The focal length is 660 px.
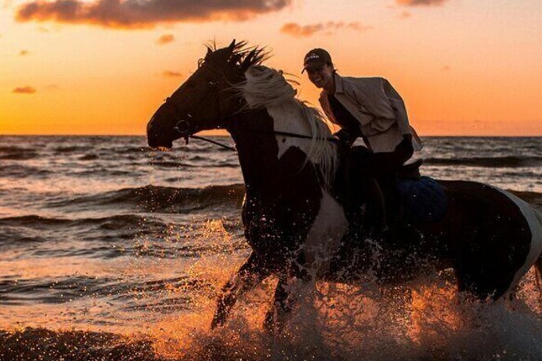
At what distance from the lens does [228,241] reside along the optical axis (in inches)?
481

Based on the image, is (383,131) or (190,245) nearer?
(383,131)

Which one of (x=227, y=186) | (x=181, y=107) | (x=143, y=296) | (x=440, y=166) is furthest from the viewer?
(x=440, y=166)

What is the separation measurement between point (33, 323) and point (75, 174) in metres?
25.5

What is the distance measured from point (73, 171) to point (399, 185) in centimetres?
2979

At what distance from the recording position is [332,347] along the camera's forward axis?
18.5 feet

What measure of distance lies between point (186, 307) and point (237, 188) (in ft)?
47.9

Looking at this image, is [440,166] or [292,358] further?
[440,166]

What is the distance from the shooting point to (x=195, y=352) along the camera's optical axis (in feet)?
19.1

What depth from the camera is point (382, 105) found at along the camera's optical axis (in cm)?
527

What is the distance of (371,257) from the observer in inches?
215

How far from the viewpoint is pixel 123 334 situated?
6.55m

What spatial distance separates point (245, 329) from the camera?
221 inches

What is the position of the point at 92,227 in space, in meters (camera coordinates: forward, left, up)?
(14.34, 3.91, -1.03)

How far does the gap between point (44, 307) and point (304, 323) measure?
150 inches

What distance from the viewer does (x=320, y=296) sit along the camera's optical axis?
5.50m

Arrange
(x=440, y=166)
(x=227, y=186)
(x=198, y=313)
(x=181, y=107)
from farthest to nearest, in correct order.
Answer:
(x=440, y=166) → (x=227, y=186) → (x=198, y=313) → (x=181, y=107)

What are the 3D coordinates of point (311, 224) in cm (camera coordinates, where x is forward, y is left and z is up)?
(523, -32, -35)

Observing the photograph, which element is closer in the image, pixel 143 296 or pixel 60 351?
pixel 60 351

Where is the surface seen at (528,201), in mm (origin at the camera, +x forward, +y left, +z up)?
(18014, -6916, -555)

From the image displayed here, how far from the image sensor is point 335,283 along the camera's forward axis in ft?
18.5

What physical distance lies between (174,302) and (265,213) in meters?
3.31

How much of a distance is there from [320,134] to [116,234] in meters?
8.86
